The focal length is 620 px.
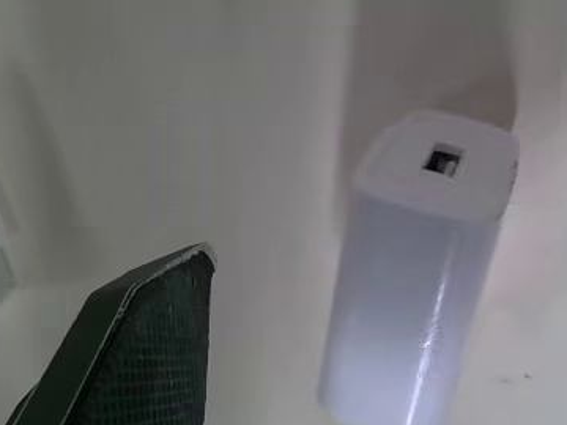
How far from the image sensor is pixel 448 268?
3.38 inches

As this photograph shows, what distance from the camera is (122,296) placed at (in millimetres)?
79

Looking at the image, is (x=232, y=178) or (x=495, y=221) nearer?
(x=495, y=221)

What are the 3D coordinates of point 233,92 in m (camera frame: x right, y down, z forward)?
(-0.010, -0.024, 0.127)

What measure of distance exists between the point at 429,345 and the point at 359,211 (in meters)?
0.023

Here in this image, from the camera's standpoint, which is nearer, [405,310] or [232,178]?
[405,310]

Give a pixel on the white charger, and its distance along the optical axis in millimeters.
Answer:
(419,280), 88 millimeters

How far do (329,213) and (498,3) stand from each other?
5.4 cm

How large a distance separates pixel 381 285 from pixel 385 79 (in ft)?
0.139

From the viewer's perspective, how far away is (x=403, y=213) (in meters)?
0.085

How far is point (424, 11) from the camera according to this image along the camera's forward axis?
0.345 ft

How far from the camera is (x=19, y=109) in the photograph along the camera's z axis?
0.151m

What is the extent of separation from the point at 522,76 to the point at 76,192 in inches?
4.23

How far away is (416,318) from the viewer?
9.1cm

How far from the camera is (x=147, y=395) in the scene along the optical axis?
3.09 inches

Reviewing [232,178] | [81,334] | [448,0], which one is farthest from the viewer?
[232,178]

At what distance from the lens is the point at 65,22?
135mm

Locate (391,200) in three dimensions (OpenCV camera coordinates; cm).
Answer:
(1.5, -0.2, 8.6)
